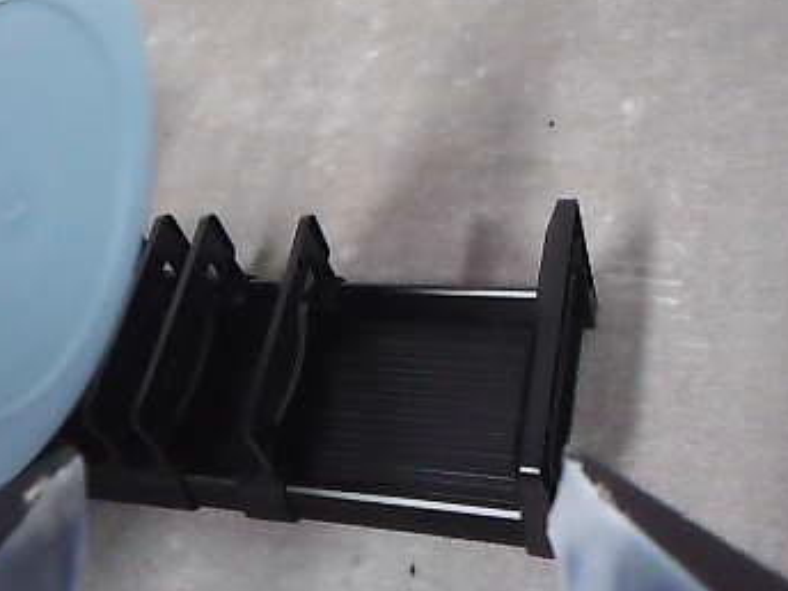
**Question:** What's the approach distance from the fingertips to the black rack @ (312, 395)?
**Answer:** 0.302m

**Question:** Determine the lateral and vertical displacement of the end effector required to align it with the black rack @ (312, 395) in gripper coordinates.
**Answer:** Left by 0.004m / down by 0.148m

